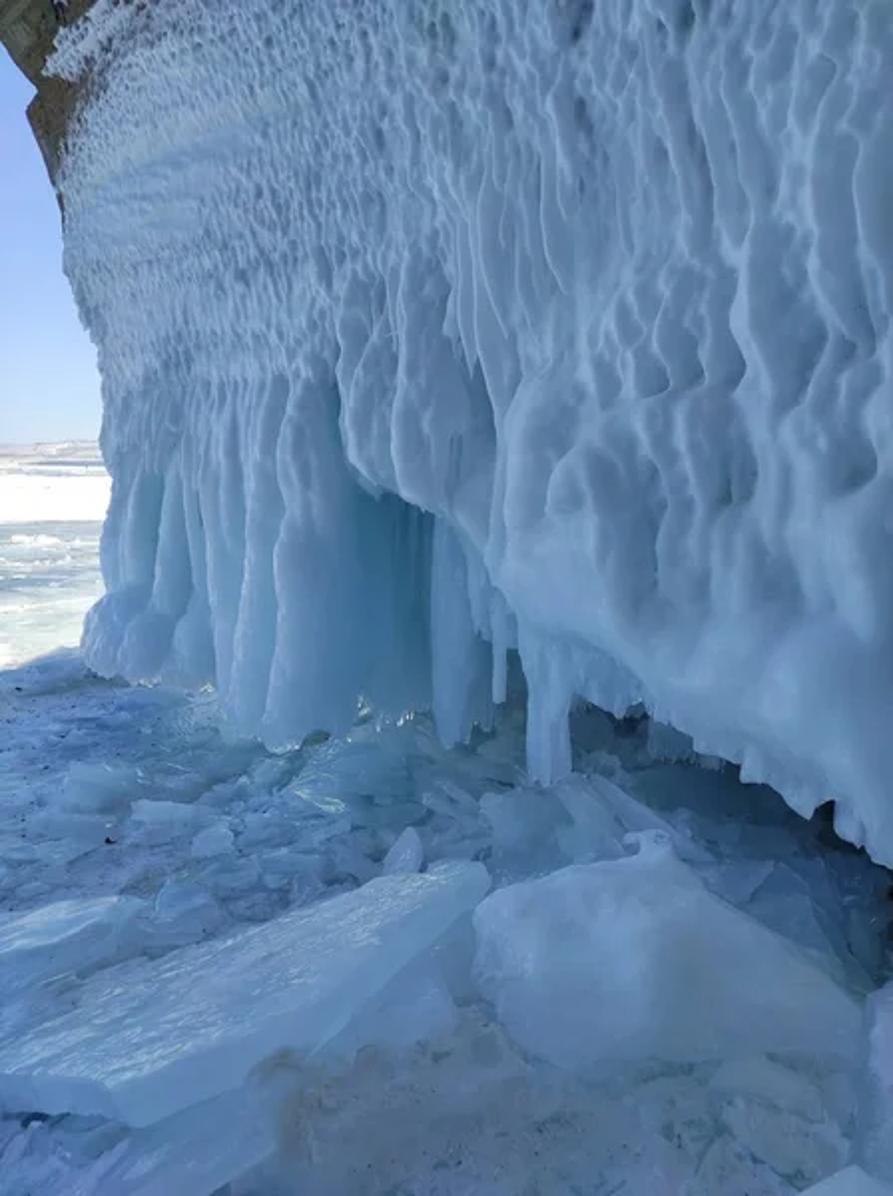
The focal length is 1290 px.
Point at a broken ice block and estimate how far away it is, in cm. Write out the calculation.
Location: (650, 971)
Edges: (479, 935), (858, 1011)
Apparent span = √((858 − 479)² + (1011 − 935)²) = 387 px
True span ≈ 88.0 cm
Distance from the camera = focal length × true span ÷ apparent span = 1290 × 88.0 ÷ 387 = 293.3 cm
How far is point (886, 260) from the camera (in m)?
2.79
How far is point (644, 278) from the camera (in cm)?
341.7
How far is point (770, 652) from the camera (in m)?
3.00
